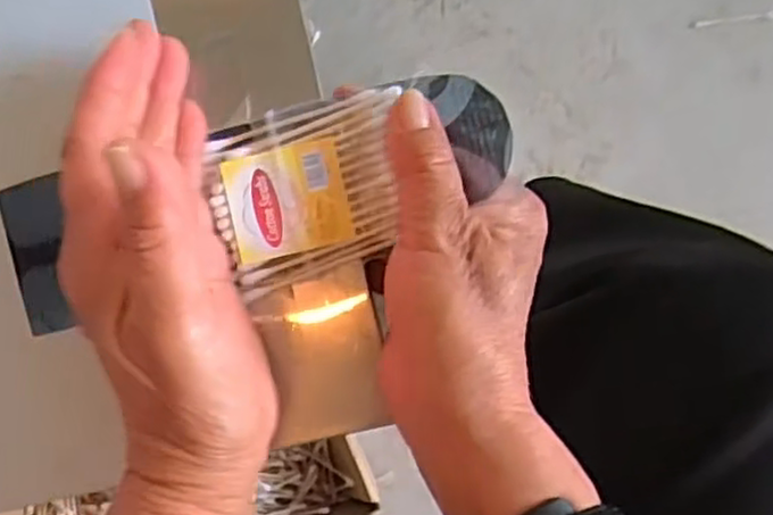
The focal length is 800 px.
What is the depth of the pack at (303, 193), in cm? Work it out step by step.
Edges: (205, 161), (403, 91)
Real size ~ 7.9 cm
Size in pixels = sqrt((403 - 205)**2 + (161 - 91)**2) = 210 px
Distance = focal length * real size / size in pixels = 800 * 7.9 / 210 = 30.1 cm
